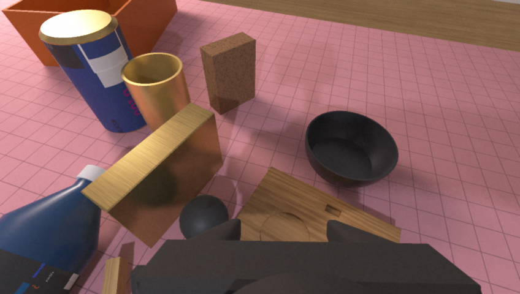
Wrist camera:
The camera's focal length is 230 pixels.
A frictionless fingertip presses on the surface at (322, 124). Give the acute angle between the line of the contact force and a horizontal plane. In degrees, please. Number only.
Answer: 15
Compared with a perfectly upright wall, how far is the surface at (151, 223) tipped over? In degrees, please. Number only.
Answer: 0
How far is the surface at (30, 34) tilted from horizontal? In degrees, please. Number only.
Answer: 90
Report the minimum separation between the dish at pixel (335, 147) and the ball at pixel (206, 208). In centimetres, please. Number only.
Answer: 9.5
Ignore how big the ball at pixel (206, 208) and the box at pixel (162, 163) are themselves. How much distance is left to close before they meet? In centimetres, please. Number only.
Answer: 1.0
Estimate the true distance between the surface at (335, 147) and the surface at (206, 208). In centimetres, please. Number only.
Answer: 16.8
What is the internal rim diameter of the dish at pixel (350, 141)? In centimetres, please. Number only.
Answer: 9.0
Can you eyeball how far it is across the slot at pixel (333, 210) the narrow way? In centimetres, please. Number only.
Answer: 0.8
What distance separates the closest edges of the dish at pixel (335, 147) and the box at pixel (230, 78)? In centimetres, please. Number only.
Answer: 10.9
